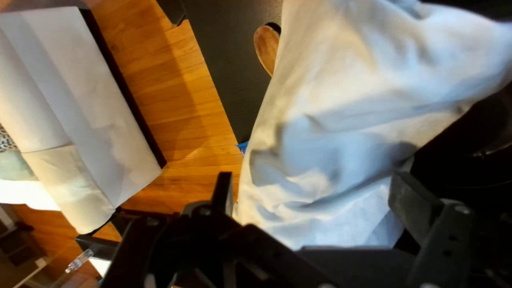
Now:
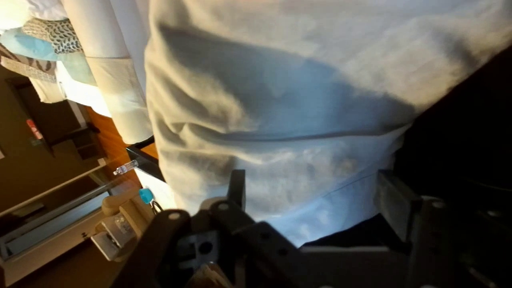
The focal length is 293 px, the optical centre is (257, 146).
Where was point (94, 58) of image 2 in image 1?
[32, 152]
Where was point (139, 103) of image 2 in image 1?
[90, 187]
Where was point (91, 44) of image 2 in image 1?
[28, 139]
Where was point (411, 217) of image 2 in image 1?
on the gripper
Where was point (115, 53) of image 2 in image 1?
[56, 142]
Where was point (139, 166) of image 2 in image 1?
[95, 255]
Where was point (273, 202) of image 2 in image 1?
hidden
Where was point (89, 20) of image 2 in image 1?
[22, 115]
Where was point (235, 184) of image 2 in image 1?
on the gripper
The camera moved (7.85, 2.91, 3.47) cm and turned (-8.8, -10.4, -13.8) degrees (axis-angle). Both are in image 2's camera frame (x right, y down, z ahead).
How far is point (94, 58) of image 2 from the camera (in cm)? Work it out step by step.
In image 1: (32, 152)
Lens distortion: small
Without the rotation = (32, 152) rotated by (8.8, 10.4, 13.8) degrees = (113, 66)
Shift in x = 113 - 94 = 19 px
Pixels from centre = 113 - 257 = -144 px
Depth = (focal length * move right - pixels from centre * move ahead) / shift = (293 * 7.85 - (-144) * 3.47) / 19 = (2300.05 - (-499.68)) / 19 = 2799.73 / 19 = 147.4 cm
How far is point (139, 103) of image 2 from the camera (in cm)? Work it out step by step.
In image 1: (90, 187)
Lens distortion: small
Without the rotation = (90, 187) rotated by (8.8, 10.4, 13.8) degrees = (155, 109)
Shift in x = 155 - 139 = 16 px
Pixels from centre = 155 - 257 = -102 px
Depth = (focal length * move right - pixels from centre * move ahead) / shift = (293 * 7.85 - (-102) * 3.47) / 16 = (2300.05 - (-353.94)) / 16 = 2653.99 / 16 = 165.9 cm
